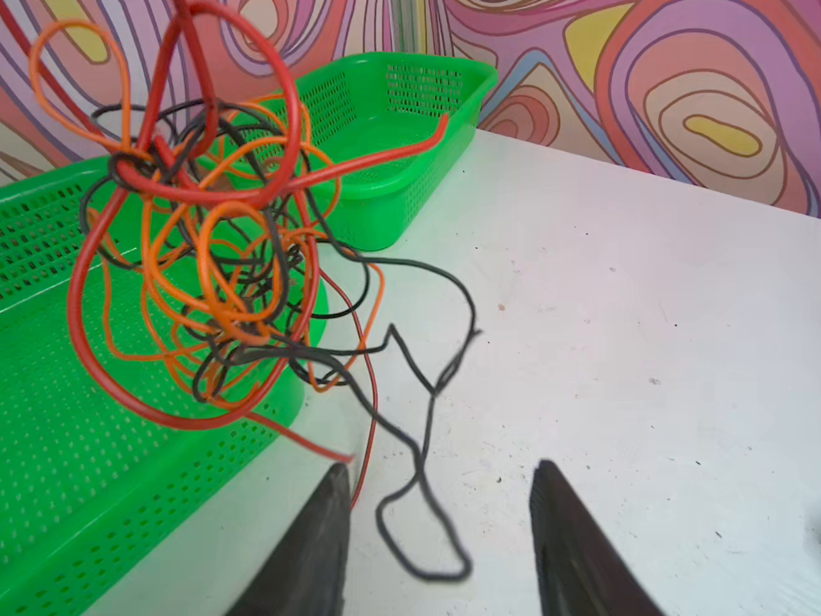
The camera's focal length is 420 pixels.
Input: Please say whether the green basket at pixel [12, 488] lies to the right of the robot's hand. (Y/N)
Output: N
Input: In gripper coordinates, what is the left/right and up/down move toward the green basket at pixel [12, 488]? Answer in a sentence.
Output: Move the gripper 28.6 centimetres to the left and 17.1 centimetres down.
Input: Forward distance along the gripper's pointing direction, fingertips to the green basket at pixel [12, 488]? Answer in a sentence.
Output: The remaining forward travel before the fingers are even with the green basket at pixel [12, 488] is 11.9 centimetres.
